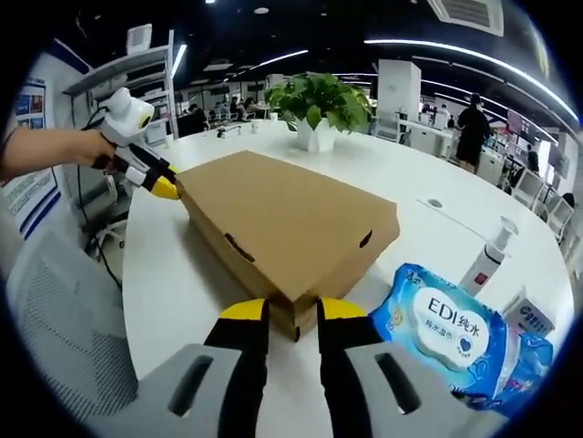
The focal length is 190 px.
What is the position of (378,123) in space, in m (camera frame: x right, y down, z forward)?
(1.481, -1.582, 2.803)

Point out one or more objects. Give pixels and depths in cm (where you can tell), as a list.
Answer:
- small carton (531,315)
- pump bottle (487,255)
- box (282,224): 15.4 cm
- mesh chair (64,319)

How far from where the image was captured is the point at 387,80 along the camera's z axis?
151.36 inches

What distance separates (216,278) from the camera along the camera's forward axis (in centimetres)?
21.6

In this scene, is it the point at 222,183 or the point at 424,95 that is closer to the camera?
the point at 222,183

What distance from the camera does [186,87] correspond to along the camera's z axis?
4.625m

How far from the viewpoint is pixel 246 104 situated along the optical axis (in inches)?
200.32

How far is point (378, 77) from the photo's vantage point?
13.062ft

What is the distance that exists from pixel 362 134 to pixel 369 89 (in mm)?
5171

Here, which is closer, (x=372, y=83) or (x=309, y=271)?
(x=309, y=271)

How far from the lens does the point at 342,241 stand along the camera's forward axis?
0.441 feet

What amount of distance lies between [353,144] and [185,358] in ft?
2.879

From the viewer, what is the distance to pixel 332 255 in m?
0.124

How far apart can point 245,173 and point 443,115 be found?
5.601 metres

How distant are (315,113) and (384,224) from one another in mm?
457

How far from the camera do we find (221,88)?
5.242m

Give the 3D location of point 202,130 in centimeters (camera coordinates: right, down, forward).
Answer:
(-127.5, -120.1, 232.9)

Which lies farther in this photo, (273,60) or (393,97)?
(273,60)
